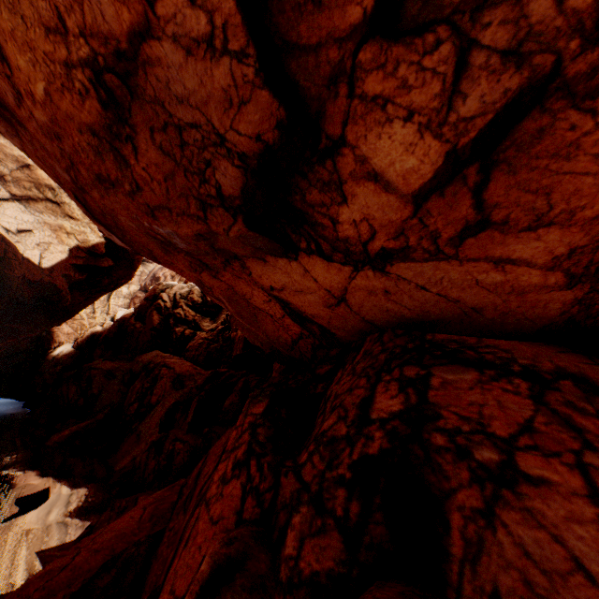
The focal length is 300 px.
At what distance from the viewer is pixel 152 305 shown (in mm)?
38844

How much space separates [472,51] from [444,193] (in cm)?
172

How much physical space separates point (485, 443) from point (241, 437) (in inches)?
171

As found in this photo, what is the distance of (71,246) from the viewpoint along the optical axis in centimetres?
2300

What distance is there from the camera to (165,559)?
7.20 metres

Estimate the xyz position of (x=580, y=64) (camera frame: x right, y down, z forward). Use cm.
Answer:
(313, -262, 334)

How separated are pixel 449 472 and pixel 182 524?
6.60 m

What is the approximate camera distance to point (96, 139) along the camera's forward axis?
273 inches

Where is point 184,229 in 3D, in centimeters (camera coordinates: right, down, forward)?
(-296, -180, 774)

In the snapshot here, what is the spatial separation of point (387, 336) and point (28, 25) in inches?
357

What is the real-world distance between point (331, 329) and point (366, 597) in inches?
257

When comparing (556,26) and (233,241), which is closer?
(556,26)

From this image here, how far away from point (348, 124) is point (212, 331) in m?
34.9

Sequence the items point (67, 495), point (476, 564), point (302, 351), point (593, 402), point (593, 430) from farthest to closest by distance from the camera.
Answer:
point (67, 495), point (302, 351), point (593, 402), point (593, 430), point (476, 564)

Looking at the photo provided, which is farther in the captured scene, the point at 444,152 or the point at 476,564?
the point at 444,152

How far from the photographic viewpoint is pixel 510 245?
482 cm

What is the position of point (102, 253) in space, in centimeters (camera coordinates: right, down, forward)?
(-1658, -390, 2520)

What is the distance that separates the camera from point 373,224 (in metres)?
5.63

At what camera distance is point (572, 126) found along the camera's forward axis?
366 cm

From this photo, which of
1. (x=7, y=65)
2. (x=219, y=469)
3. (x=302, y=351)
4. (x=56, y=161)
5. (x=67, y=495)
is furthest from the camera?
(x=67, y=495)

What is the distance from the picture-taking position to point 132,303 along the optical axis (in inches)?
1893

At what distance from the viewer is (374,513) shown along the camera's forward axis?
3.45 meters
